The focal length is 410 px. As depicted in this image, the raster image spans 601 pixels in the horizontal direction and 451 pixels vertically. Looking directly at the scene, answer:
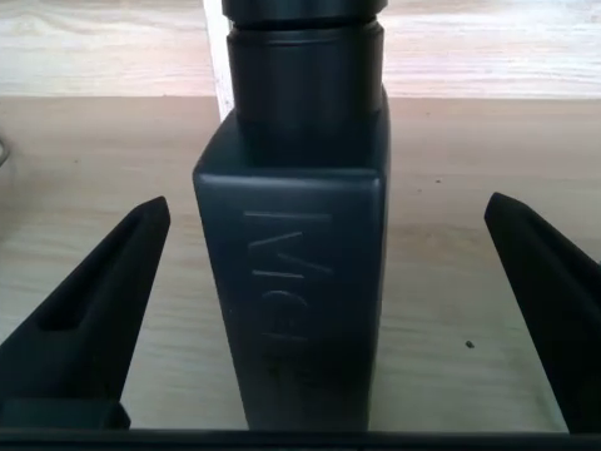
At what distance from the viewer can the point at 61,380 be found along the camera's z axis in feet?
0.212

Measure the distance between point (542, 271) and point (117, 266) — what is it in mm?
95

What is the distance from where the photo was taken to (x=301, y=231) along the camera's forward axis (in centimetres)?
7.1

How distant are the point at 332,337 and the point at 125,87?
0.458 meters

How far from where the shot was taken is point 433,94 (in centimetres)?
38.3

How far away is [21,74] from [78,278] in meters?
0.519

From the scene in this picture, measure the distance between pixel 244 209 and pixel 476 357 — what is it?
0.130m

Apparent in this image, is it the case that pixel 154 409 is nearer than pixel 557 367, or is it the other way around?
pixel 557 367

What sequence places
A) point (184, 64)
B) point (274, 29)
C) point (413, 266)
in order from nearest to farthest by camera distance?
point (274, 29)
point (413, 266)
point (184, 64)

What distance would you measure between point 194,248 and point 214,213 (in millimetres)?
158

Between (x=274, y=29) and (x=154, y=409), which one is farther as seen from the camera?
(x=154, y=409)

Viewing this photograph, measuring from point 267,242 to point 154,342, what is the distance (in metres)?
0.124

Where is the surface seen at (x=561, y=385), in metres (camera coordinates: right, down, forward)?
(0.054, 0.033, 0.084)

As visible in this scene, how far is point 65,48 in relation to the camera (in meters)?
0.446

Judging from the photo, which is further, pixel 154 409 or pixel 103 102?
pixel 103 102

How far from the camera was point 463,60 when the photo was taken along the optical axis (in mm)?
363

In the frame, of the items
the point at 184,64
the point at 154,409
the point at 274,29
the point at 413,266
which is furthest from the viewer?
the point at 184,64

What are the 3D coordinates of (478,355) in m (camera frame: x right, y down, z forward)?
(0.070, 0.051, 0.160)

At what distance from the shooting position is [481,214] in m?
0.233

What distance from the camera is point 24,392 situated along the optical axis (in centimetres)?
6.2

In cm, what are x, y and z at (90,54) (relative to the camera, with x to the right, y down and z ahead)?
(-23.0, -18.7, 44.4)

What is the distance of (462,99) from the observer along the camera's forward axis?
37.6cm

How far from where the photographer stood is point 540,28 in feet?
1.102
